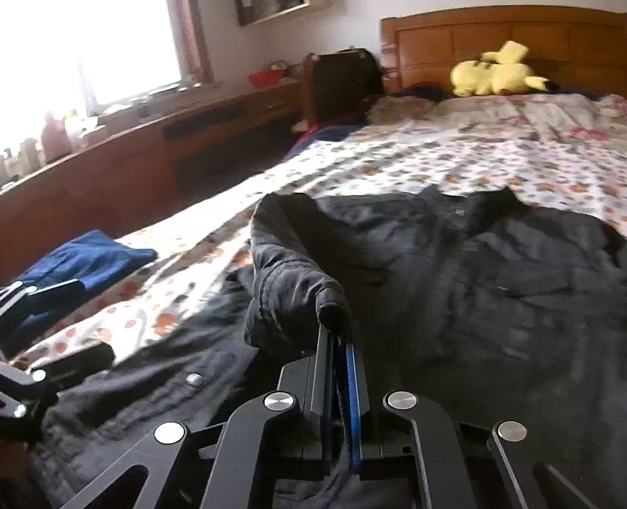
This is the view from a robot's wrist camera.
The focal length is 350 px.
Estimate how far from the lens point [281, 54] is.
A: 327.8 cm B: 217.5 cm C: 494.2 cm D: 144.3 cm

B: 217.5 cm

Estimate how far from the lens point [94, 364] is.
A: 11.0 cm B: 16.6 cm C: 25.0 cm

B: 16.6 cm

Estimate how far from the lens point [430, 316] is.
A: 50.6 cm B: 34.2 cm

B: 34.2 cm

